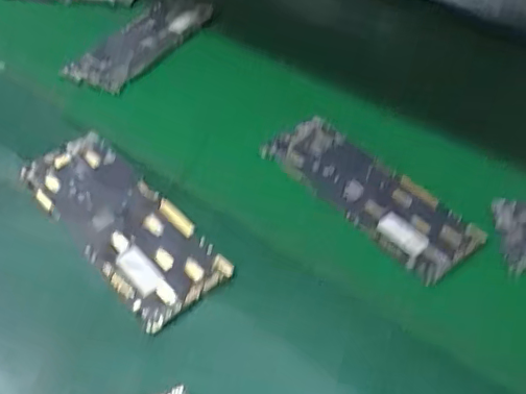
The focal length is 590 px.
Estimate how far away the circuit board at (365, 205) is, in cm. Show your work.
Endpoints: (285, 131), (456, 265)
Physical size ≈ 11.5 cm
Apparent size = √((456 − 285)² + (265 − 131)²) = 217 px
Depth = focal length × physical size ÷ apparent size = 590 × 11.5 ÷ 217 = 31.3 cm
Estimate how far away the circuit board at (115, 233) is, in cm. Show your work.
Endpoints: (60, 146), (193, 304)
Physical size ≈ 10.0 cm
Apparent size = √((193 − 60)² + (304 − 146)²) = 207 px
Depth = focal length × physical size ÷ apparent size = 590 × 10.0 ÷ 207 = 28.5 cm
